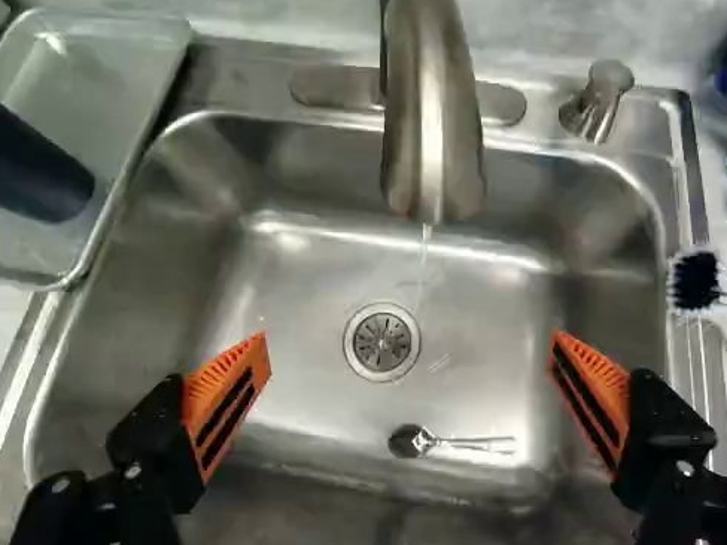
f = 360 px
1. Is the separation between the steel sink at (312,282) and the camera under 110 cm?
yes
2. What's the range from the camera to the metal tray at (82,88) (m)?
Somewhere near 0.438 m.
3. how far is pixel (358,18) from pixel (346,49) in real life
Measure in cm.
Around 3.5 cm, point to point.
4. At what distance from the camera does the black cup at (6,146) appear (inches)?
Looks like 12.0 in.
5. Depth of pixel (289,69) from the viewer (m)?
0.411 m from the camera.
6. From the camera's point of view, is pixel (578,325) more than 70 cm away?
no
